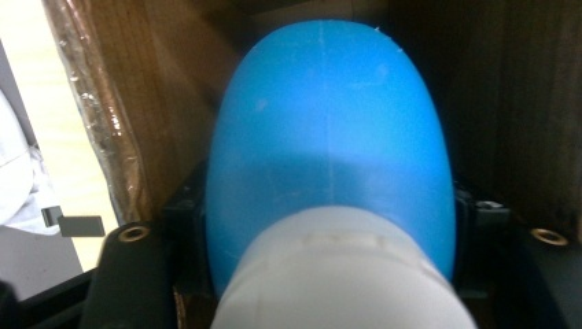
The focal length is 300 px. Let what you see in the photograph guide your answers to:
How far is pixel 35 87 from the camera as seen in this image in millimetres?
249

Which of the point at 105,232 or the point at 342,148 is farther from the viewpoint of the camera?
the point at 105,232

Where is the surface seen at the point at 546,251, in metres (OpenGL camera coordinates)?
(0.053, -0.018, -0.061)

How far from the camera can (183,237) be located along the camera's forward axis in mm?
76

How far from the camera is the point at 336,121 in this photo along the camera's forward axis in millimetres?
67

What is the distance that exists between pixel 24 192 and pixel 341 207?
4.103 feet

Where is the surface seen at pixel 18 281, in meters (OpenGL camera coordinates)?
(-1.023, -0.439, -1.112)

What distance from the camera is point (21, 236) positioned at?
106.0 cm

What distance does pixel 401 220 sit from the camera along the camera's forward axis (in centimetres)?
6.7

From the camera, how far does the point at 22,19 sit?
23.4cm

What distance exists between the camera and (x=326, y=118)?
0.221 ft

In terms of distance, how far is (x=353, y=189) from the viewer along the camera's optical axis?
0.066 m

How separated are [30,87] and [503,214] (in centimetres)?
33.3

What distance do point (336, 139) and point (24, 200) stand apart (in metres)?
1.271

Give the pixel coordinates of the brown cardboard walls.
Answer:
[522, 103]

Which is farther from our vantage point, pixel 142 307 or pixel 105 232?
pixel 105 232

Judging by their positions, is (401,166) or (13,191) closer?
(401,166)

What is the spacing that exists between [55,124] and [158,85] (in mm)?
254
